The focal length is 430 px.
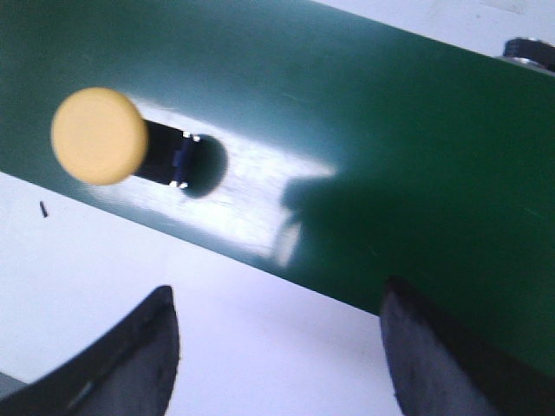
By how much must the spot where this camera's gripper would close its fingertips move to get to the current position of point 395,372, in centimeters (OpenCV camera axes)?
(2.7, 1.1, -1.0)

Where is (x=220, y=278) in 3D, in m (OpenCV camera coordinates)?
(-0.039, 0.059, 0.310)

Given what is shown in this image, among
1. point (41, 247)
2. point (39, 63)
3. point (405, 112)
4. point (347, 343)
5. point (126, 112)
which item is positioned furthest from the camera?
point (41, 247)

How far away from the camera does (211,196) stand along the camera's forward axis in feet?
0.776

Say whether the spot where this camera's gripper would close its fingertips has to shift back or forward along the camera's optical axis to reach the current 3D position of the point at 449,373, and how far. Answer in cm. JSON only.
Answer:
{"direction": "back", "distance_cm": 4.1}

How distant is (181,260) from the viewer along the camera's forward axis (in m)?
0.313

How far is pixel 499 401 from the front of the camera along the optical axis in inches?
2.43

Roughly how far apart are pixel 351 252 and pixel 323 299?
8.4 cm

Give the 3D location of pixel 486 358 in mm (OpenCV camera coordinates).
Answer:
(37, 28, 75)

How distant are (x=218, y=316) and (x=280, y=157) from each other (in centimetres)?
14.1

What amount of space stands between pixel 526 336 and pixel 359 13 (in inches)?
8.71

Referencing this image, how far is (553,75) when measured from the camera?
218 millimetres

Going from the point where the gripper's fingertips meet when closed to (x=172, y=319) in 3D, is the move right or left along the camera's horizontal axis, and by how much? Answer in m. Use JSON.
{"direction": "left", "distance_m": 0.029}

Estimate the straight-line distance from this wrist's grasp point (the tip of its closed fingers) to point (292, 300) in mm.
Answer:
193

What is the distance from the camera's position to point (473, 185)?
222 mm

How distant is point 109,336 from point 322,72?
7.08 inches

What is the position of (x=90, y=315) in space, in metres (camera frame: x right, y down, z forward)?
(-0.138, 0.087, 0.321)

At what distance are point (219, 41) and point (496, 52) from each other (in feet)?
0.604

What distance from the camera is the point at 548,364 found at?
0.724ft

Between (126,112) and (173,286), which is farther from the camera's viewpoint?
(173,286)

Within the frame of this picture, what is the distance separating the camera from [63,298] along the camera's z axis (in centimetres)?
32.3

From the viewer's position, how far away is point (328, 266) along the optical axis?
0.758ft

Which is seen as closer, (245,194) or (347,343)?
(245,194)

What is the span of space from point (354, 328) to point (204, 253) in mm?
119

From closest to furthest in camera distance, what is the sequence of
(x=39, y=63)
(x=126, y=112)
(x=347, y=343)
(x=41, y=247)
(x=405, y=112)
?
(x=126, y=112)
(x=405, y=112)
(x=39, y=63)
(x=347, y=343)
(x=41, y=247)

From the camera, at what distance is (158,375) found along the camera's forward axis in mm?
97

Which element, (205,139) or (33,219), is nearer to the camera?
(205,139)
